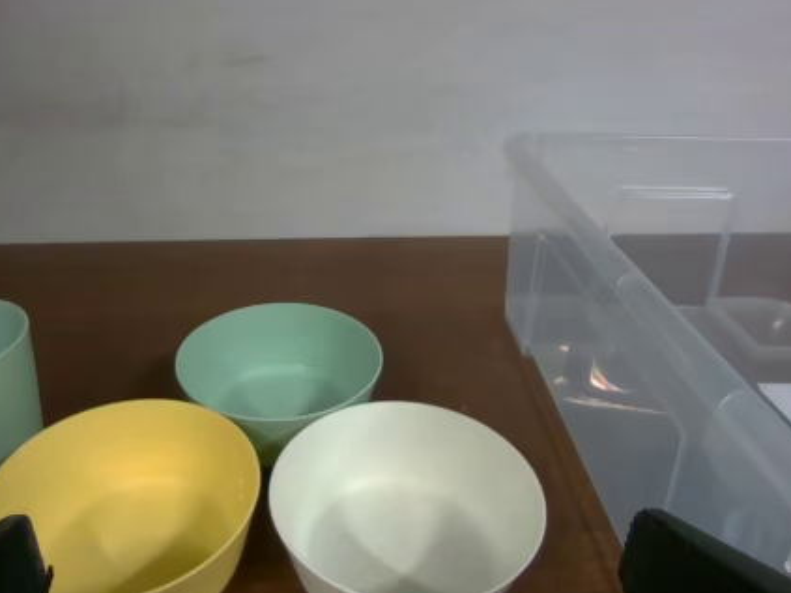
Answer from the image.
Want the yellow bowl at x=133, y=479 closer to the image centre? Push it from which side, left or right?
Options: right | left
left
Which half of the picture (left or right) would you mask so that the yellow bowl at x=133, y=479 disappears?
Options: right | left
left
